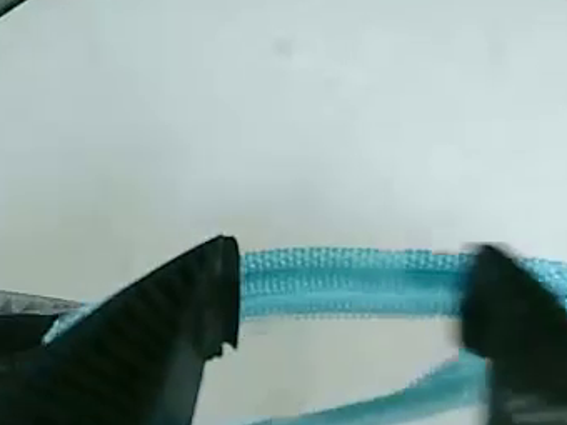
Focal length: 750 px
Question: Which one is more in the foreground, pixel <4, 237> or pixel <521, 412>? Answer in JSON.
Answer: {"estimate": "pixel <521, 412>"}

Question: Pixel <122, 94> is how far from the camera, in centimetres? Answer in JSON.
Answer: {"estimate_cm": 52.1}

Question: Say the depth of pixel <481, 75>. I need it in centimetres. Answer in JSON.
Answer: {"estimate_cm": 46.9}

